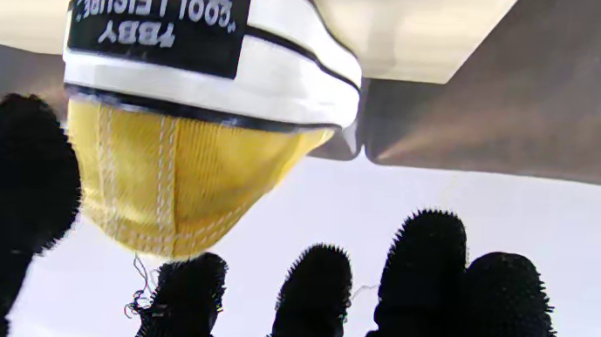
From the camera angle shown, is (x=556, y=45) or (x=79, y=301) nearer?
(x=556, y=45)

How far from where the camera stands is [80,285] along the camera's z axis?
1.346 feet

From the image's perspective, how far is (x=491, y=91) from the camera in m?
0.320

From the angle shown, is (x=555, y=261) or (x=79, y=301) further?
(x=79, y=301)

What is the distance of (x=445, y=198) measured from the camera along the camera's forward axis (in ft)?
1.080

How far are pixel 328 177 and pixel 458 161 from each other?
8.5 centimetres

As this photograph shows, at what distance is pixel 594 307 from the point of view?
1.000ft

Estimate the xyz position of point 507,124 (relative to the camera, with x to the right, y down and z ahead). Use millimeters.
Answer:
(125, -25, 319)

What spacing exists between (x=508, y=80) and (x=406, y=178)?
0.274 ft

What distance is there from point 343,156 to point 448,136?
0.225 feet

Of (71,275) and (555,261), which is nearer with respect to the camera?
(555,261)

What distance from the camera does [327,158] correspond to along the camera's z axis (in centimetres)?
35.0

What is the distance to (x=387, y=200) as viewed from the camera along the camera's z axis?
1.109ft

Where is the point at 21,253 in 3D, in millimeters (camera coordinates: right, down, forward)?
(-39, 12, 61)

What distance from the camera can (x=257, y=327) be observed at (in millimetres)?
367

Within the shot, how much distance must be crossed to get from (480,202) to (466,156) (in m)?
0.031

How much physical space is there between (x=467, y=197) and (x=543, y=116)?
0.208 feet

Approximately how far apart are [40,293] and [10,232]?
0.432m

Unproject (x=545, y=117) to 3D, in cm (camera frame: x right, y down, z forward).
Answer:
(14.4, -2.9, 31.4)

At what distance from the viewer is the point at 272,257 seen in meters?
0.364

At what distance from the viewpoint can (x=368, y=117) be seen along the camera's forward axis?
1.122 ft
